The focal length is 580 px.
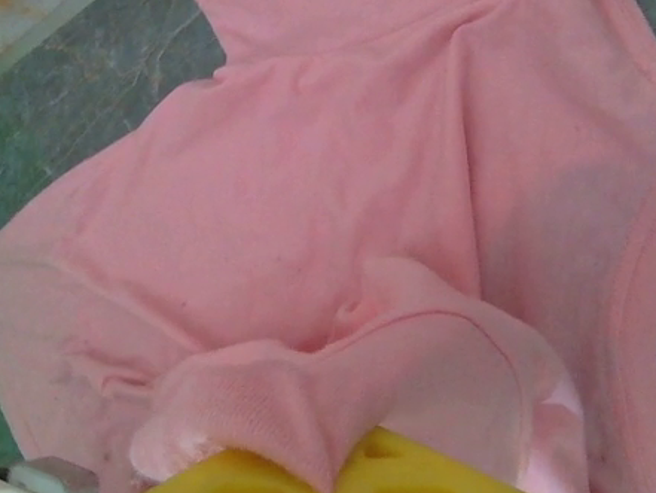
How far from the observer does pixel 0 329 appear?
1.656 feet

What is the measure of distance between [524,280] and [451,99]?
0.304 ft

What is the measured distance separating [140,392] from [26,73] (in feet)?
0.910

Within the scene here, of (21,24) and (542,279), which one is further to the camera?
(21,24)

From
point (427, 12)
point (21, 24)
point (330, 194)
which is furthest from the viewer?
point (21, 24)

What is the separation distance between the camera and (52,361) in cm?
46.3

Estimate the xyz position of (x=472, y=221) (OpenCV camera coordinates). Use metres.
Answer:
(0.069, -0.012, 0.276)

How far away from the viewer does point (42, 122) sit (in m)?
0.461

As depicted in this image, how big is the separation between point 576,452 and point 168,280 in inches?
10.50

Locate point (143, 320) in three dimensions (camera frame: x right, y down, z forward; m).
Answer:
(-0.127, 0.051, 0.404)

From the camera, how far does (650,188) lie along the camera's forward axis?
0.234m

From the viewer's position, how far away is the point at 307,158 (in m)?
0.326

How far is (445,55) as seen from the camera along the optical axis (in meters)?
0.280

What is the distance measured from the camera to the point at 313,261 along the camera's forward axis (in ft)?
1.069

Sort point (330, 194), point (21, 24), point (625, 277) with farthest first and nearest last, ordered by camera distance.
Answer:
point (21, 24) → point (330, 194) → point (625, 277)

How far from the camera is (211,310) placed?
1.208 ft

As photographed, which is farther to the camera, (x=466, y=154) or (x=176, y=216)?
(x=176, y=216)

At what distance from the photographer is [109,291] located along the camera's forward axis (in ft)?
1.386

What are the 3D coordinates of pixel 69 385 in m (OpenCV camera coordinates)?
(-0.201, 0.107, 0.453)

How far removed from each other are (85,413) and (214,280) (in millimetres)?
171

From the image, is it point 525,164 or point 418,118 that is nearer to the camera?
point 525,164

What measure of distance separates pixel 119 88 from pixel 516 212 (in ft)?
0.958

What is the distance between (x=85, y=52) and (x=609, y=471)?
0.426 m
